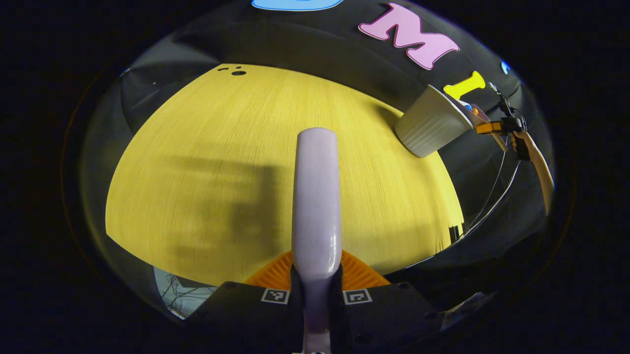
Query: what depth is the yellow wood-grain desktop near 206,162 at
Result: 20.0 centimeters
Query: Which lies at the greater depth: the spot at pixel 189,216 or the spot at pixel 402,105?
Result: the spot at pixel 402,105
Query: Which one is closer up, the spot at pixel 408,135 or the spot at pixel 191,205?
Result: the spot at pixel 191,205
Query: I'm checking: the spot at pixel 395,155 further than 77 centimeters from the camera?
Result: no
